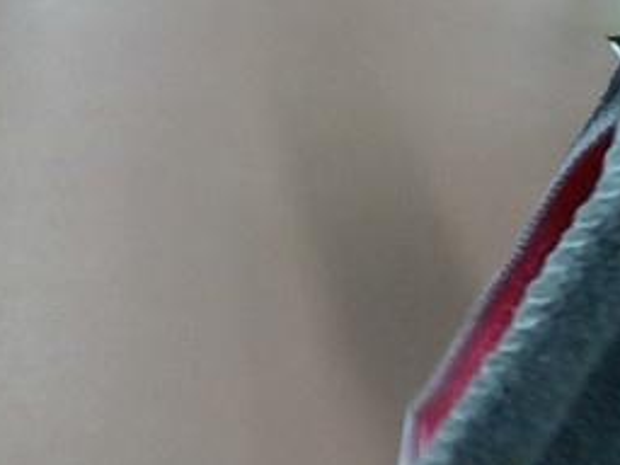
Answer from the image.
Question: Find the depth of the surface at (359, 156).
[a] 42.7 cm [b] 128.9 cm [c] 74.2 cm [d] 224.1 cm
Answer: c

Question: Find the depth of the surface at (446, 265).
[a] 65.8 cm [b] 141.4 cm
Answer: a

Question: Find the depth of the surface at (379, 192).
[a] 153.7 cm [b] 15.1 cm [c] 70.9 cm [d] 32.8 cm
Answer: c

